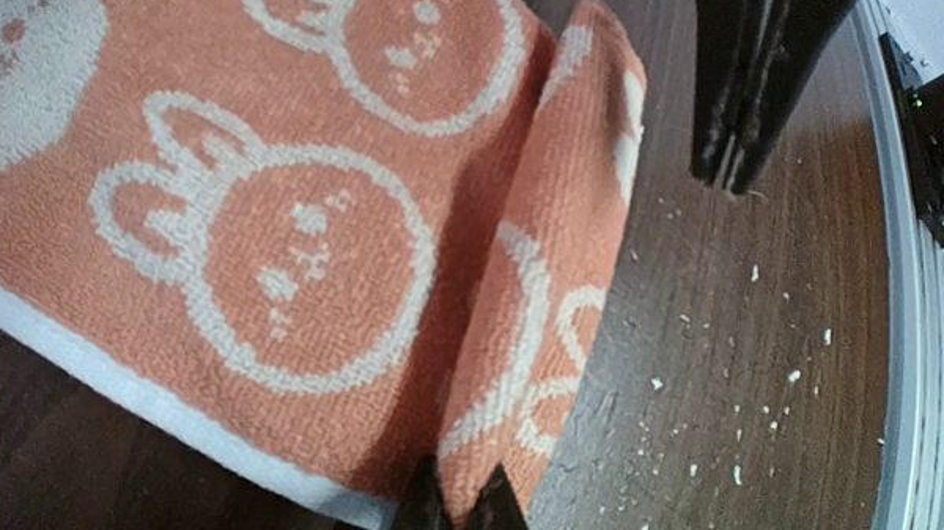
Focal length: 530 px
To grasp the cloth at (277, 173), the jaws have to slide left.
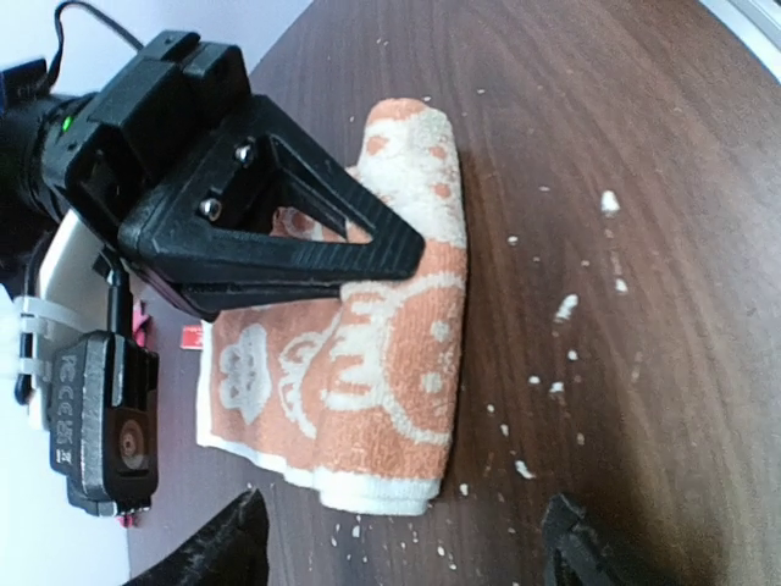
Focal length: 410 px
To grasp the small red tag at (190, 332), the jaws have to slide left.
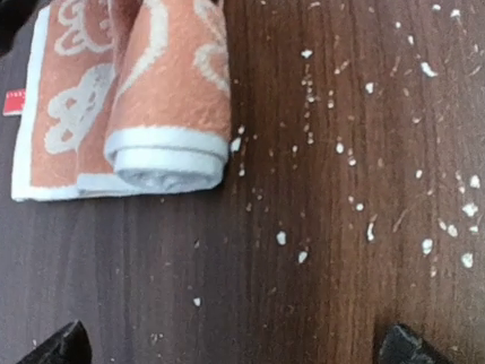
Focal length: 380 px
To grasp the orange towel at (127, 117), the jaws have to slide left.
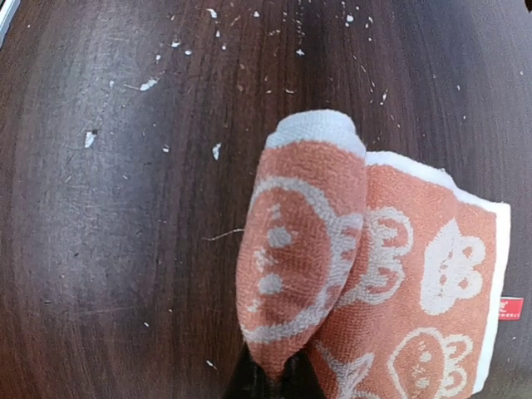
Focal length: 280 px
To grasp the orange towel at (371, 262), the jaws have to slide right.
